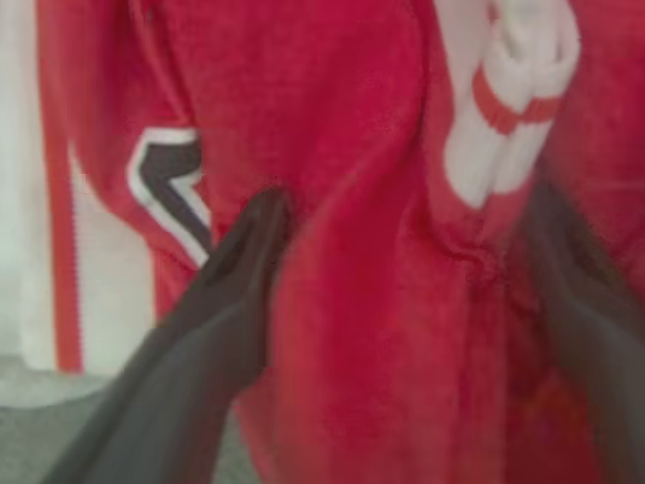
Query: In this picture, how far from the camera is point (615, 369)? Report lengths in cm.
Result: 6.7 centimetres
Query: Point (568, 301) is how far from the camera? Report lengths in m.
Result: 0.075 metres
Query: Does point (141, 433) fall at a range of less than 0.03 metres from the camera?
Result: no
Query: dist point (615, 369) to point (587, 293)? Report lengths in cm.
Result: 1.2 centimetres
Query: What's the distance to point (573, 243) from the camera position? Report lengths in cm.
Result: 8.2 centimetres
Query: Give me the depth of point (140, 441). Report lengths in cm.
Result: 7.0 centimetres
